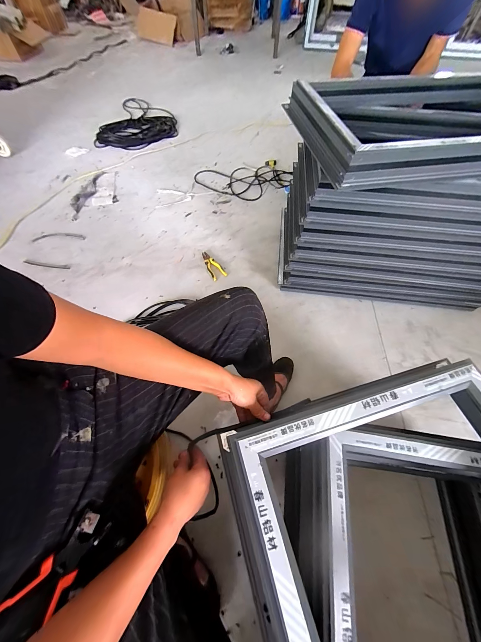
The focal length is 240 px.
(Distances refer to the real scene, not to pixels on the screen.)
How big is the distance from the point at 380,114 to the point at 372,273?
1.936ft

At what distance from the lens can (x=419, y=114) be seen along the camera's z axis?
3.017ft

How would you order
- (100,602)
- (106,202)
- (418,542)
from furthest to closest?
1. (106,202)
2. (418,542)
3. (100,602)

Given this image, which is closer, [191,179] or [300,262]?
[300,262]

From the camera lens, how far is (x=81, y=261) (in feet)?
3.93

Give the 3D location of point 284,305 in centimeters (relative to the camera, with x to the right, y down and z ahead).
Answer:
(19.9, -7.1, 111.5)

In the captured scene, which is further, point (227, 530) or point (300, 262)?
point (300, 262)

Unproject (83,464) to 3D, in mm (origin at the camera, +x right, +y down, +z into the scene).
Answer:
(-220, 201, 343)

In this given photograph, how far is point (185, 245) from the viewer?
1.30 m

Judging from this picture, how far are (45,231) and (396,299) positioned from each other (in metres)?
1.78

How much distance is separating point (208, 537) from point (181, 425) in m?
0.33

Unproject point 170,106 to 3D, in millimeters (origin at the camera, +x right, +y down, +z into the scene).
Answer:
(-555, -1705, 1951)

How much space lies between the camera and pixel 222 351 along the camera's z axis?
0.51 meters

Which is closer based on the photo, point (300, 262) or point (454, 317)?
point (300, 262)

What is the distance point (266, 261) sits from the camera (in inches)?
49.15

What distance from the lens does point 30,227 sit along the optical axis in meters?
1.29

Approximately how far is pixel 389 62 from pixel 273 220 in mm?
826

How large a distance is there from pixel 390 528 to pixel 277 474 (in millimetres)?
353

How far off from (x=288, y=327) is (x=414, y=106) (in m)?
0.97

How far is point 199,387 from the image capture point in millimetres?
446

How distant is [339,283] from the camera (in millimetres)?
1064

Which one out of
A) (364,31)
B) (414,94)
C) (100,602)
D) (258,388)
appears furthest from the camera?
(364,31)

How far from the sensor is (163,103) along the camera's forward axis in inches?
76.26
